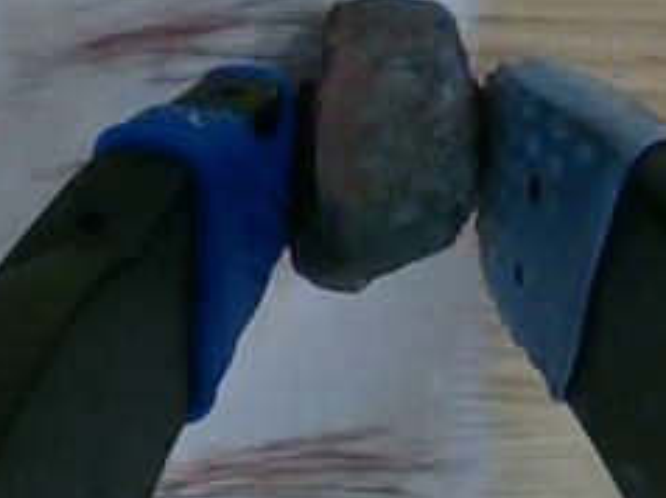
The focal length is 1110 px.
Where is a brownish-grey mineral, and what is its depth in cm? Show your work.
Location: (387, 160)
Endpoints: (307, 136), (480, 153)
Span in pixels = √((480 − 307)² + (153 − 136)²) = 174 px
Physical span ≈ 2.0 cm
Depth = focal length × physical span / span in pixels = 1110 × 2.0 / 174 = 12.8 cm
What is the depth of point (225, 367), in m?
0.123
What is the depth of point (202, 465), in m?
0.138
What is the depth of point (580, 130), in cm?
11.0
